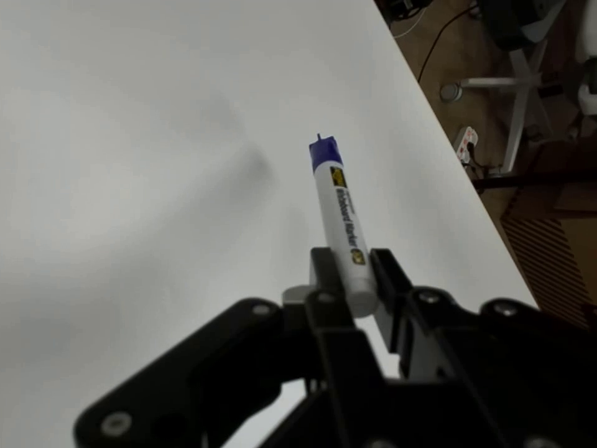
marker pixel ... (341, 212)
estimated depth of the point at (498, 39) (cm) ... 39.9
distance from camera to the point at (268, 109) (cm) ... 29.6
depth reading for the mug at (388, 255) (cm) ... Not in the image.
